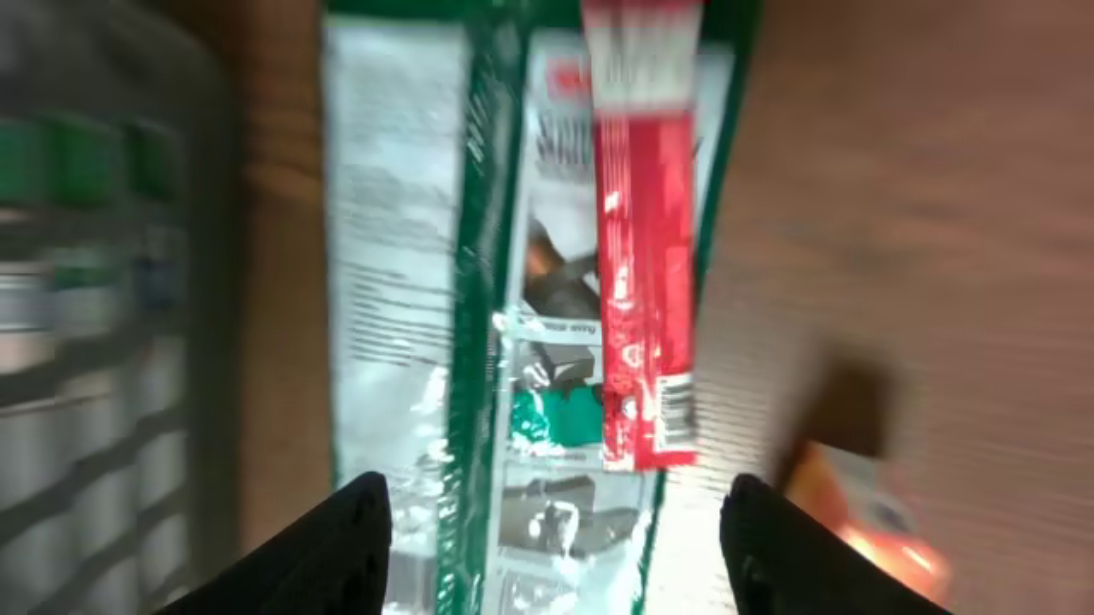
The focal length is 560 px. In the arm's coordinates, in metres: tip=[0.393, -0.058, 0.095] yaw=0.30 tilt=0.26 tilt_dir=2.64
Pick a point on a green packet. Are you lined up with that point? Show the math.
Green packet: at (462, 190)
Where the gripper would land: (598, 338)
Error right in the image ~ -0.047 m
Error up in the image ~ 0.046 m
Image right, in the arm's axes = (cos(yaw), sin(yaw)) = (cos(0.30), sin(0.30)) = (0.955, 0.296)
Image up, in the arm's axes = (-sin(yaw), cos(yaw)) = (-0.296, 0.955)
Move = error right * image right + error up * image up = -0.047 * (0.955, 0.296) + 0.046 * (-0.296, 0.955) = (-0.059, 0.030) m
New position = tip + move = (0.393, -0.058) + (-0.059, 0.030) = (0.334, -0.028) m
Distance to move = sqrt((-0.059)**2 + 0.030**2) = 0.066 m
Lined up (within 0.02 m)? 0.066 >= 0.02, so no
